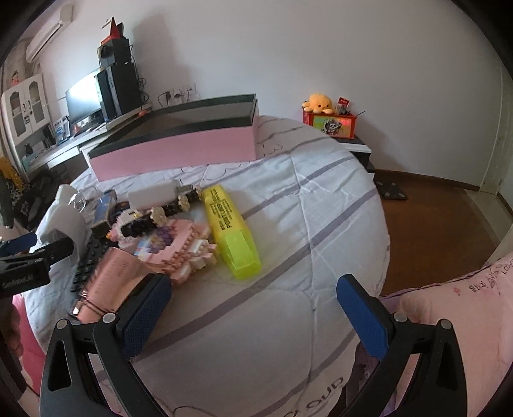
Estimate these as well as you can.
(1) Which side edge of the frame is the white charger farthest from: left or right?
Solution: right
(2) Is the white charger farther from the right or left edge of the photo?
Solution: right
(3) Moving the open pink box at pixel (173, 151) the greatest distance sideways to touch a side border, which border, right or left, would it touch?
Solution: right
